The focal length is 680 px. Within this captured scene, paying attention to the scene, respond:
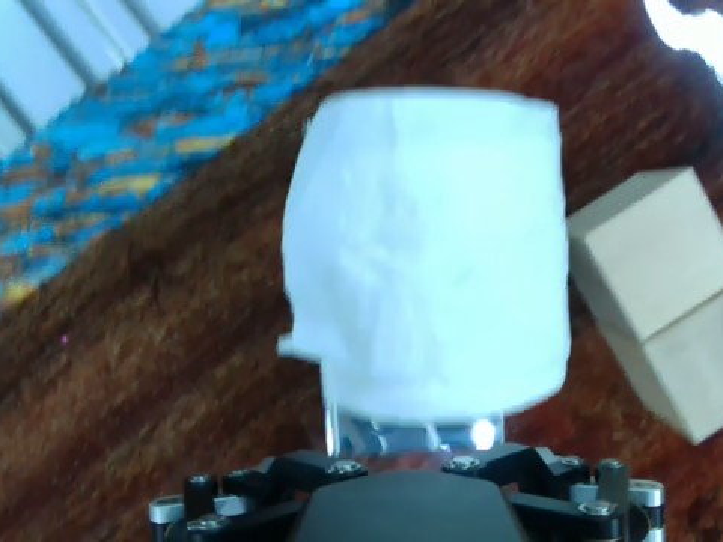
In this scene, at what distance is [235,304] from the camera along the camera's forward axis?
0.375 metres

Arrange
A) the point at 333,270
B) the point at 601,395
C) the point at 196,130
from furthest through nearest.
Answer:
1. the point at 601,395
2. the point at 196,130
3. the point at 333,270

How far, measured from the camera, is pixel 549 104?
369 millimetres

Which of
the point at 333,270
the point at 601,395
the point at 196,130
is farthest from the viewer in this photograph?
the point at 601,395

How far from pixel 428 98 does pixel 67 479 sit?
0.942 ft

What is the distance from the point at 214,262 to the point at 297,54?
118 millimetres

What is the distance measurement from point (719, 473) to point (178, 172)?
0.360 m

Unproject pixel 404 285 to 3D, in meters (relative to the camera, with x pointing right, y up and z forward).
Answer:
(0.016, -0.005, 0.259)

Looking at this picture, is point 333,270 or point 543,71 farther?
point 543,71

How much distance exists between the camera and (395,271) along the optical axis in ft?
0.852

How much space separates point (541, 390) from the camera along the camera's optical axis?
277 millimetres

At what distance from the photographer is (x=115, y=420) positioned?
37.9cm

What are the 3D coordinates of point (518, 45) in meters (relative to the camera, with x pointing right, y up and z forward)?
(0.085, 0.121, 0.365)

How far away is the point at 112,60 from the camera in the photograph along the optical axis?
0.357m

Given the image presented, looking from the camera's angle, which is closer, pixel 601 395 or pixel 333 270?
pixel 333 270

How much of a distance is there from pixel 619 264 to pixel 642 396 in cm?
10.5

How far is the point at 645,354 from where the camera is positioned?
1.081 feet

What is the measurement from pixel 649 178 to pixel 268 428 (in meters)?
0.246

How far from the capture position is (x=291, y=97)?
1.191 feet

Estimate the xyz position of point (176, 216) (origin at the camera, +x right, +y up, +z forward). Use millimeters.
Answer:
(-97, 29, 368)

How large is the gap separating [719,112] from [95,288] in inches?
14.00

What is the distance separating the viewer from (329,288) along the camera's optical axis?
278 mm

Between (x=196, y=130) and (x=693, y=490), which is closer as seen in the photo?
(x=196, y=130)
